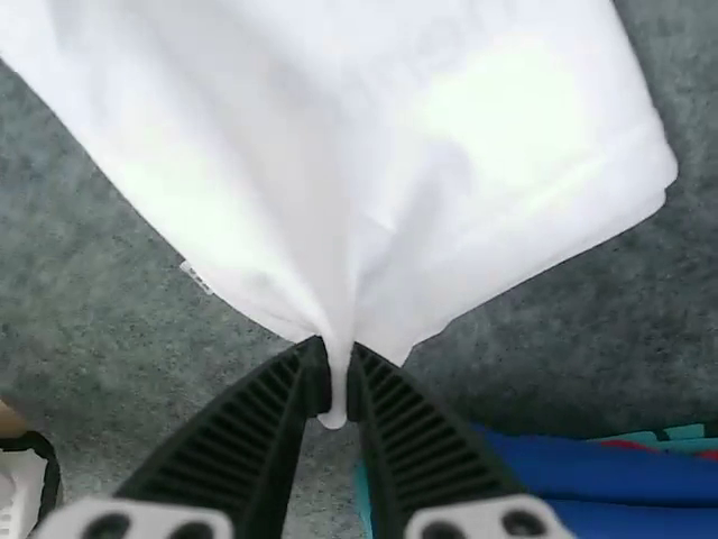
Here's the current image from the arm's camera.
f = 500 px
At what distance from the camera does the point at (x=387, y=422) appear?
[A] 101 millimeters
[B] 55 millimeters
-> A
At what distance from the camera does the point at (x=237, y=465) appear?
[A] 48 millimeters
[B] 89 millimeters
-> B
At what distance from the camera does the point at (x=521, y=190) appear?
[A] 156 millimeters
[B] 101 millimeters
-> A
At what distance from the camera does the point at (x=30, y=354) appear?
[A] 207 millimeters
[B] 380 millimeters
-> A
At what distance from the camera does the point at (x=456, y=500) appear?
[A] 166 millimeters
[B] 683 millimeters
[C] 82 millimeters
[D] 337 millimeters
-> C
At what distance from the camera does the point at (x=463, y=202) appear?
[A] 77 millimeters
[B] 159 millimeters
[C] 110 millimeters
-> B
